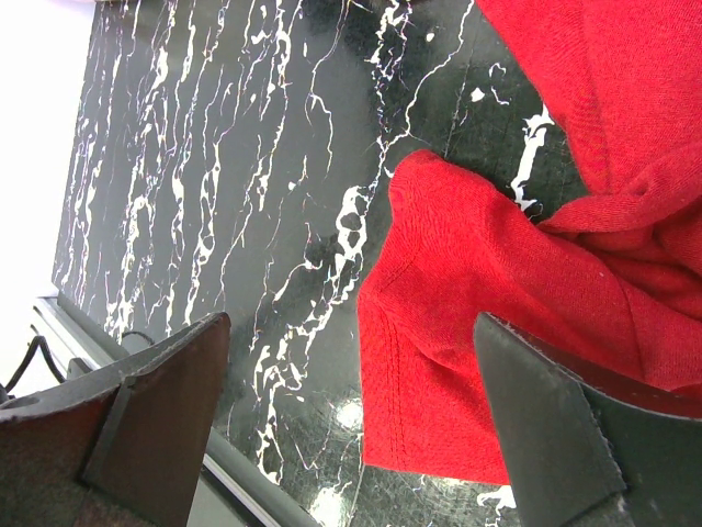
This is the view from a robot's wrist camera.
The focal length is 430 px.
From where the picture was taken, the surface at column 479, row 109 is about 21.0 centimeters away.
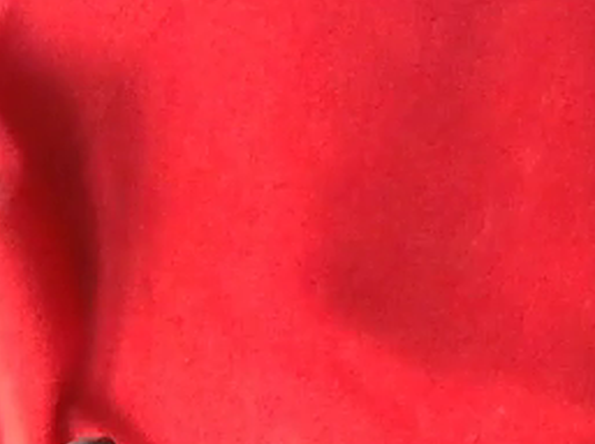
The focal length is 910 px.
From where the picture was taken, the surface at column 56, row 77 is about 16.5 centimeters away.
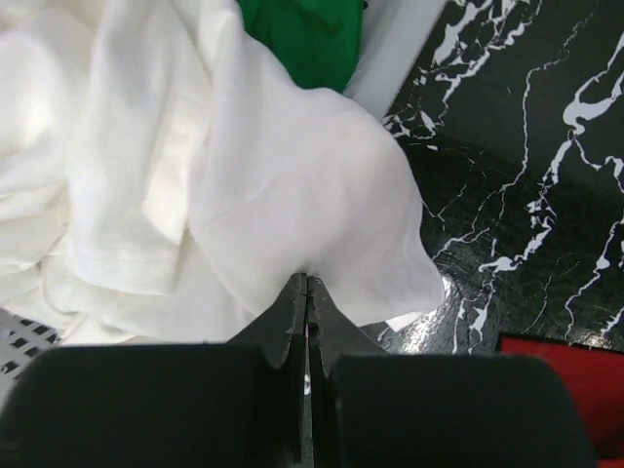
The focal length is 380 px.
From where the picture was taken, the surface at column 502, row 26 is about 22.2 centimeters away.
